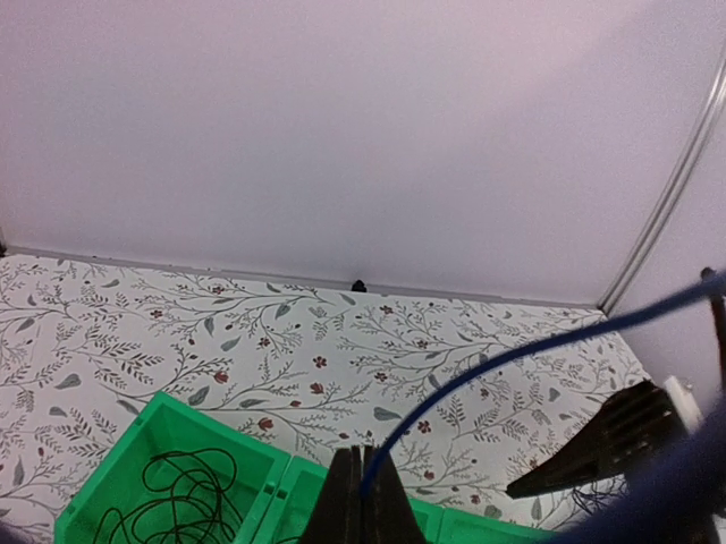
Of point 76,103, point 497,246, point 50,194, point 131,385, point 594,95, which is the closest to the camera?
point 131,385

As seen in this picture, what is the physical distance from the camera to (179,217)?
49.5 cm

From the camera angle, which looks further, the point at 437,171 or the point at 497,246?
the point at 497,246

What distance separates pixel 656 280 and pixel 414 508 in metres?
0.696

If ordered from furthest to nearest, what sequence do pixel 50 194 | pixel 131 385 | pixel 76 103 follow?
pixel 50 194 → pixel 76 103 → pixel 131 385

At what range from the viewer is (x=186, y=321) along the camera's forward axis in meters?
0.440

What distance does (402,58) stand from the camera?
0.416m

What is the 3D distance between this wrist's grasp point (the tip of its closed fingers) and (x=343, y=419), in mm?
312

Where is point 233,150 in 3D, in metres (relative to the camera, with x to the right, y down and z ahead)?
(-0.159, -0.147, 0.453)

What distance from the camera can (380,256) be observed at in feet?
1.921

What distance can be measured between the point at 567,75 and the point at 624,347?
19.88 inches

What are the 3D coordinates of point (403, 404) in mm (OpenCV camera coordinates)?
(49, 156, 420)

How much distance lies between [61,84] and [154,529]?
0.508 metres

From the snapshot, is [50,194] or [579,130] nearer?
[50,194]

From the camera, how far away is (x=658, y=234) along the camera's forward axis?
626mm

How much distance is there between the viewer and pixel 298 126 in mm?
450

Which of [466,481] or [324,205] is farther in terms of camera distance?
[324,205]

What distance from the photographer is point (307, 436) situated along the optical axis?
1.178 ft

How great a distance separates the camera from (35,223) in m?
0.450

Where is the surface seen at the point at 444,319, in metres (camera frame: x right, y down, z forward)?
(0.125, 0.078, 0.565)

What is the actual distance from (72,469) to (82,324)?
0.192 meters

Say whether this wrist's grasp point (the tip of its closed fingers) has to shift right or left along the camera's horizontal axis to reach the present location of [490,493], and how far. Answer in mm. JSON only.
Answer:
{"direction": "right", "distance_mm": 136}

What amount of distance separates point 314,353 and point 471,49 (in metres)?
0.423

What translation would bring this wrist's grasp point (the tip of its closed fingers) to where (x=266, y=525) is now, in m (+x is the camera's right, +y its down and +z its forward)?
(-0.062, 0.119, 0.117)

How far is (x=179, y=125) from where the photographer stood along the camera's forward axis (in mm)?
421

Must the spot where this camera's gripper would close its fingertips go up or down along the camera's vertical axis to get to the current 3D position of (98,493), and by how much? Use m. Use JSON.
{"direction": "down", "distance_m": 0.108}

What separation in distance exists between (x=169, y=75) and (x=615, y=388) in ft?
2.557
